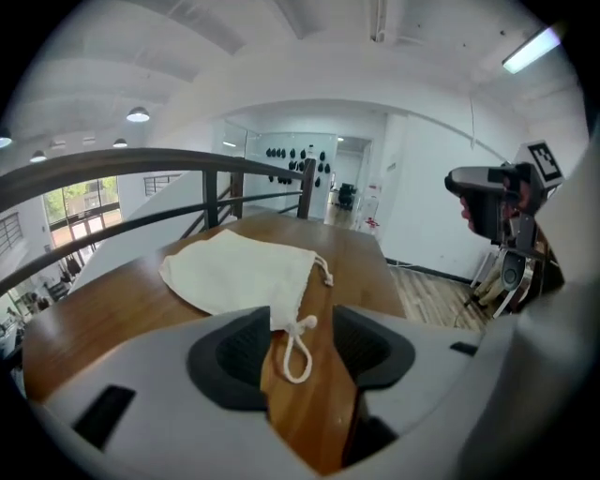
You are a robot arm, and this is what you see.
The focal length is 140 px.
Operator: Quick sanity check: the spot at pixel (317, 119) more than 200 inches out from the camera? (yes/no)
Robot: No.
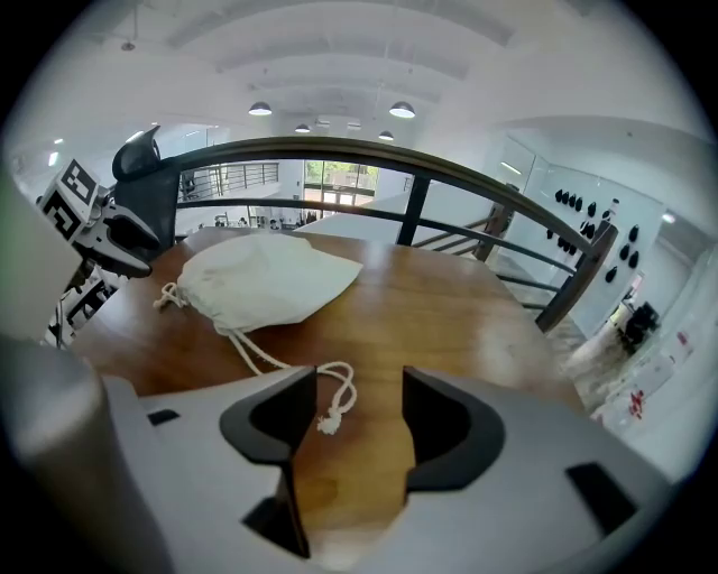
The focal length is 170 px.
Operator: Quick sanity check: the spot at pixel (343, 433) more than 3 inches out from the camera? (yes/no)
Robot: Yes.
